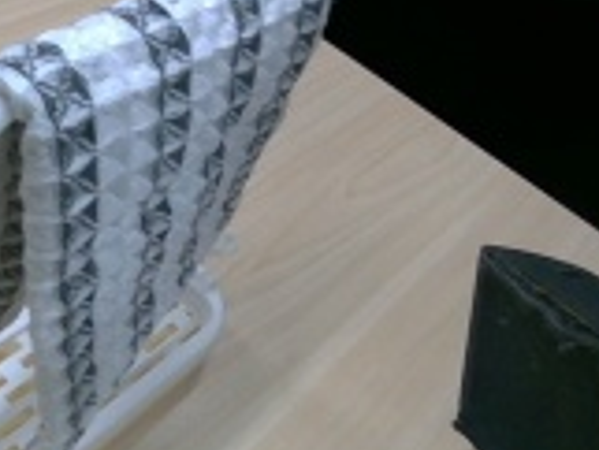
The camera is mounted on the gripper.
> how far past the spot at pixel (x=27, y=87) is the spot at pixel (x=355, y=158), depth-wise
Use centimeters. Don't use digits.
thirty-seven centimetres
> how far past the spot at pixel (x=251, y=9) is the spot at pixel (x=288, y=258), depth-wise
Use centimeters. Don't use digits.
twenty-two centimetres
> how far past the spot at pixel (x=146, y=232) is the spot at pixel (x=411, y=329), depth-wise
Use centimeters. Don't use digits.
twenty-two centimetres
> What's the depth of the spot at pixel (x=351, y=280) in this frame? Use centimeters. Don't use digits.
forty-five centimetres
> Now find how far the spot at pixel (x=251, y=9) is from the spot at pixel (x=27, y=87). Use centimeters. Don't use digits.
eight centimetres
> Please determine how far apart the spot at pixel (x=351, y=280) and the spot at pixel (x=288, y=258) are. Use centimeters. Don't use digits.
four centimetres
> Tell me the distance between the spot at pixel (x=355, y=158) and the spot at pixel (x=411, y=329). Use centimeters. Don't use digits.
thirteen centimetres
